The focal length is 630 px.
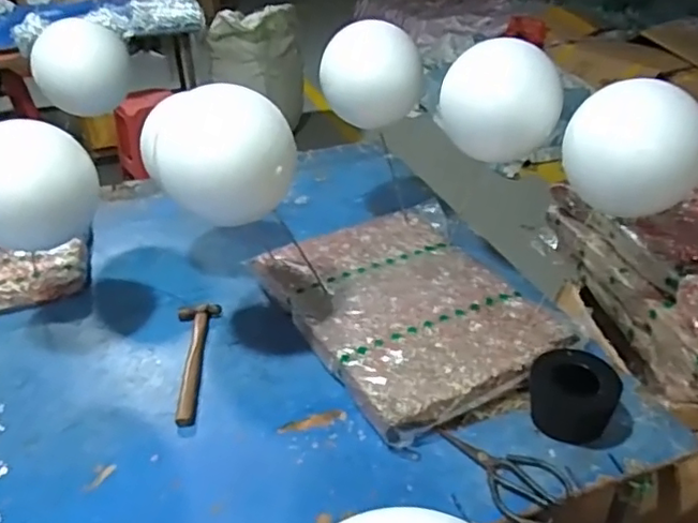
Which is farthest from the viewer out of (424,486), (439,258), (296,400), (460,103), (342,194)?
(342,194)

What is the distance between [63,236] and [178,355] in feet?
0.895

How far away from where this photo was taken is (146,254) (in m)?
1.360

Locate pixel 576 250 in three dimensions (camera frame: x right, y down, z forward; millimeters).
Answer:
(459, -23, 1264)

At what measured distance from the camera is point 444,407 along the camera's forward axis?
2.844ft

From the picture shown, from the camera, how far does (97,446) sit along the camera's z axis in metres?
0.900

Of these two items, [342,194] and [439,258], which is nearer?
[439,258]

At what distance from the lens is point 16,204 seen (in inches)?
37.26

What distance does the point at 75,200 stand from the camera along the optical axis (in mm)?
1024

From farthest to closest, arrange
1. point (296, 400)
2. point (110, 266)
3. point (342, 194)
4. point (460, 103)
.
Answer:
point (342, 194), point (110, 266), point (460, 103), point (296, 400)

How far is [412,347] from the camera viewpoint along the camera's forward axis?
3.105 feet

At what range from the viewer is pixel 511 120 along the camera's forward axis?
1.021m

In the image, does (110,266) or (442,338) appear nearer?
(442,338)

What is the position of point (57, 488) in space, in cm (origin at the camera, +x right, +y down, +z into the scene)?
(-39.2, 30.5, 83.9)

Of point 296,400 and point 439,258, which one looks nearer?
point 296,400

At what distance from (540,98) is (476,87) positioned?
0.104 meters

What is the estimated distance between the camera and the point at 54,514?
2.629 ft

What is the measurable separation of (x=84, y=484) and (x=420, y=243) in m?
0.713

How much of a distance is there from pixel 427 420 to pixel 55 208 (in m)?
0.665

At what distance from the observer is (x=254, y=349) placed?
1062 mm

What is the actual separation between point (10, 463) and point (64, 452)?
72 millimetres

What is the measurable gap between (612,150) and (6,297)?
108.4cm

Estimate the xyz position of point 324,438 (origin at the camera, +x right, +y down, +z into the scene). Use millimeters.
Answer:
(-35, 250, 880)
